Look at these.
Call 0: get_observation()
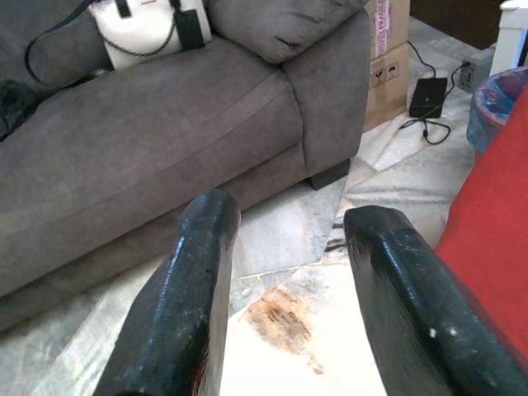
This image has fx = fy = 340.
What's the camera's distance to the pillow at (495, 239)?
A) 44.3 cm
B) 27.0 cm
A) 44.3 cm
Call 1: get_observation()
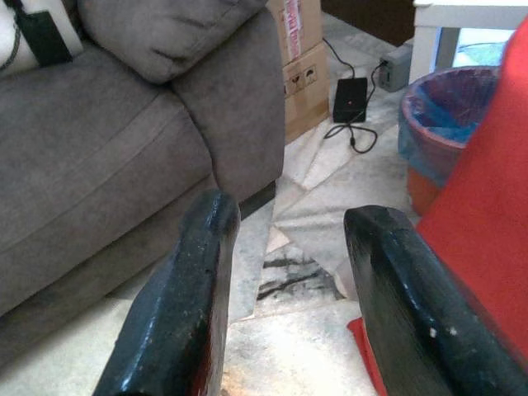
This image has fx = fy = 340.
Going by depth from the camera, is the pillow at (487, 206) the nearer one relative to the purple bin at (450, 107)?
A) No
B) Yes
B) Yes
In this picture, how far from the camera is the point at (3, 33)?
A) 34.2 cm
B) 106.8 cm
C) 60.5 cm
C) 60.5 cm
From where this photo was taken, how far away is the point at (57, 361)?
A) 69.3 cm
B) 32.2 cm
A) 69.3 cm
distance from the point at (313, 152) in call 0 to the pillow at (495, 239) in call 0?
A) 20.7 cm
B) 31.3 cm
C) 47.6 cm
C) 47.6 cm
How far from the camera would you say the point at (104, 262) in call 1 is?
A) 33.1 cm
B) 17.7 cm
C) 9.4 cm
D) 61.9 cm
D) 61.9 cm
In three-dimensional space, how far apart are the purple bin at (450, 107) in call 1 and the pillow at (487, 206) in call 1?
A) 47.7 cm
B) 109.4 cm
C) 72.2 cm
A) 47.7 cm
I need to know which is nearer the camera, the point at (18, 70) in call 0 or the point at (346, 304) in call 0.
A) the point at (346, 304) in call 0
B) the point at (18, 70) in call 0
A) the point at (346, 304) in call 0
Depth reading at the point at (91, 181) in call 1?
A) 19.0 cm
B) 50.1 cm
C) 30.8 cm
B) 50.1 cm
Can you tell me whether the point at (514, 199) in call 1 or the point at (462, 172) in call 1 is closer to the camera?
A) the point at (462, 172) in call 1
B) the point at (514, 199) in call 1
B) the point at (514, 199) in call 1
